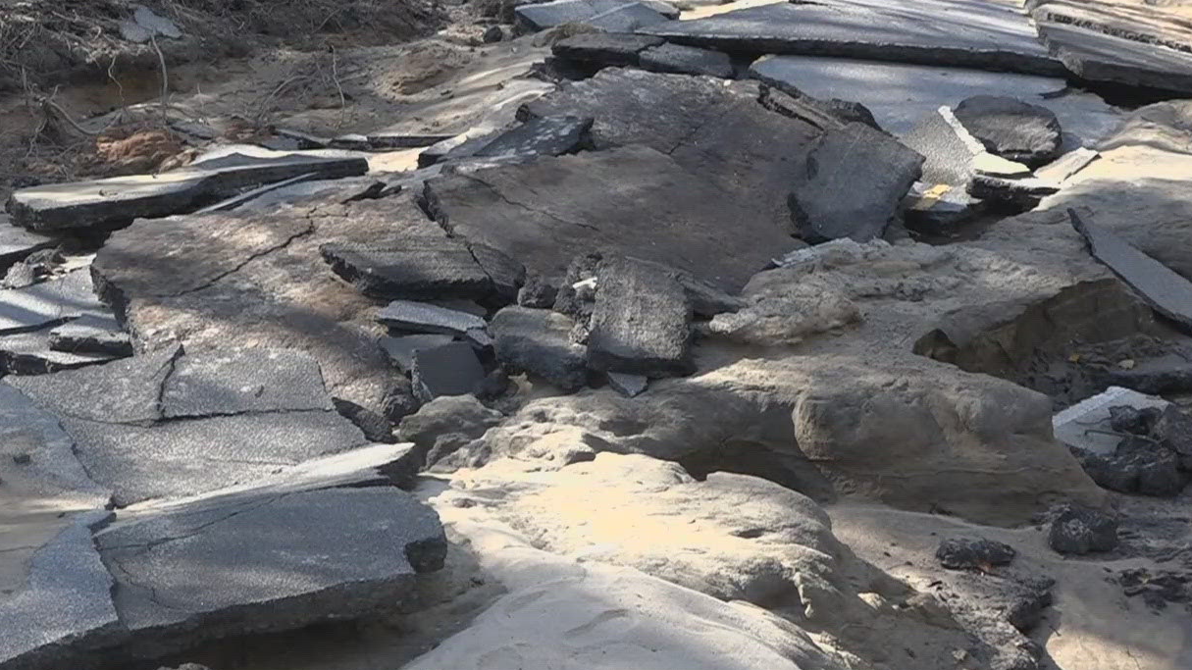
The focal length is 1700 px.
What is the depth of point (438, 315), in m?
5.590
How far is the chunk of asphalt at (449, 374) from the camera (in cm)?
534.0
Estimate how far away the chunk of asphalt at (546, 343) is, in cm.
540.2
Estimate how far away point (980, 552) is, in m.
4.613
